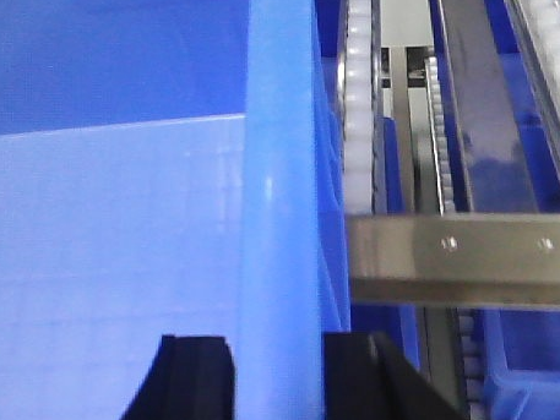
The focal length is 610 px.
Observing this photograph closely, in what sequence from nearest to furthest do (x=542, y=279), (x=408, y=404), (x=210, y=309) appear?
(x=408, y=404) < (x=210, y=309) < (x=542, y=279)

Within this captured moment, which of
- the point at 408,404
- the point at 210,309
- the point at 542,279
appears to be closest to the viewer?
the point at 408,404

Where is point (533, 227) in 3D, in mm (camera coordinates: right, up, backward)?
(155, -11, -378)

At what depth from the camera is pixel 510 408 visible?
0.735m

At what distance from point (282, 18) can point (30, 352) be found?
0.763ft

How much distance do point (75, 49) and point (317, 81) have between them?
0.596 ft

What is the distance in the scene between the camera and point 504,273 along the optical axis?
383 mm

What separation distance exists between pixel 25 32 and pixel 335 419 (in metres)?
0.258

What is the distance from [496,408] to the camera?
2.439 ft

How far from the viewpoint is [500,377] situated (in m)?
0.669

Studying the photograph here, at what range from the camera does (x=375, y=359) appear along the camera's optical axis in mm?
104

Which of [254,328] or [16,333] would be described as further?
[16,333]

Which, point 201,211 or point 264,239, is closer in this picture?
point 264,239

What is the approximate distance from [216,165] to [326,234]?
4.71 inches

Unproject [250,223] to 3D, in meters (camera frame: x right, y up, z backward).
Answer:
(-0.005, -0.002, -0.108)

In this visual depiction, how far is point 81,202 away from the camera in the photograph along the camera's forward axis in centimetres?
33.3

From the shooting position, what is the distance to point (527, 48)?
538 mm

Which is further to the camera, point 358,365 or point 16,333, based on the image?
point 16,333

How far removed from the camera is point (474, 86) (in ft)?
1.554

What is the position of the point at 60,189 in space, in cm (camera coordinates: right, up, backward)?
(-12.4, 1.2, -34.0)

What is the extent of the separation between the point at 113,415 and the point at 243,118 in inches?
5.96

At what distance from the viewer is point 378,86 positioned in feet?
1.781

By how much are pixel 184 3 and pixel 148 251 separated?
0.118 metres
